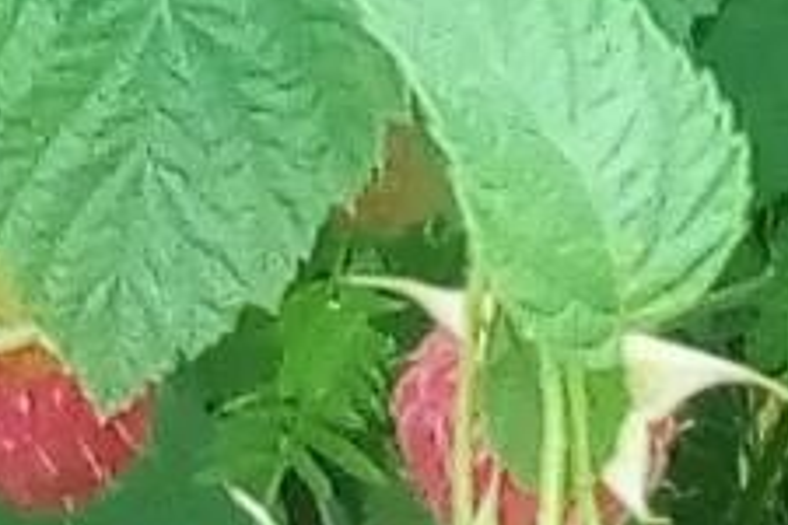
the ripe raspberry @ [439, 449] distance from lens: 34.9 cm
